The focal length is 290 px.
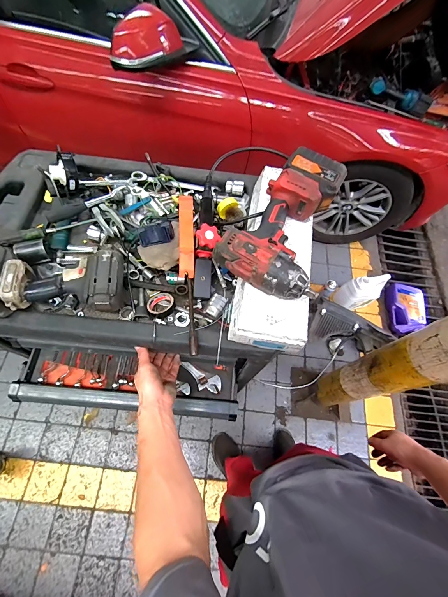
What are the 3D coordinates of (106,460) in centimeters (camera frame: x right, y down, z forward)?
(-53.4, 73.5, 129.6)

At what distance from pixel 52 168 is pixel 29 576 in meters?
1.537

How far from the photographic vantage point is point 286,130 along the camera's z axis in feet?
5.609

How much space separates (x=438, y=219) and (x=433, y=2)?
4.632ft

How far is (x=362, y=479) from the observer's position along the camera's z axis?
1.517ft

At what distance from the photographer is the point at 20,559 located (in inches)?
45.65

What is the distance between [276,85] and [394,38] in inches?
25.81

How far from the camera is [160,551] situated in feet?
1.120

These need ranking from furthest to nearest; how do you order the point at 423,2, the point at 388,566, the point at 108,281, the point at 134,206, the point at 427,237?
the point at 427,237 → the point at 423,2 → the point at 134,206 → the point at 108,281 → the point at 388,566

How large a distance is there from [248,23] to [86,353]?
1.830 m

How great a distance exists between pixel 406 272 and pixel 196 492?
2.134 metres

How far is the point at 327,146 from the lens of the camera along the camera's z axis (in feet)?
5.190

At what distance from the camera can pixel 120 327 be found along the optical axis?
0.557 m

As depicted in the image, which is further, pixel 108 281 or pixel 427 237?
pixel 427 237

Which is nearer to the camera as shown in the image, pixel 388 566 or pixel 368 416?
pixel 388 566

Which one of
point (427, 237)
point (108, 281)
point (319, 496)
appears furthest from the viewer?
point (427, 237)

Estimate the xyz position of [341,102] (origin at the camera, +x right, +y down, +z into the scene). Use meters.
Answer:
(0.509, -0.854, 1.240)

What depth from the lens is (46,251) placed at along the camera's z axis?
2.019 ft

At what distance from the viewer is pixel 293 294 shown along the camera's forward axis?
486 millimetres

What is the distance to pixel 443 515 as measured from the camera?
314 mm

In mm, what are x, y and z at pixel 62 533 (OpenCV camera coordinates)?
(-674, 981, 1188)

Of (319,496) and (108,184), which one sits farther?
(108,184)
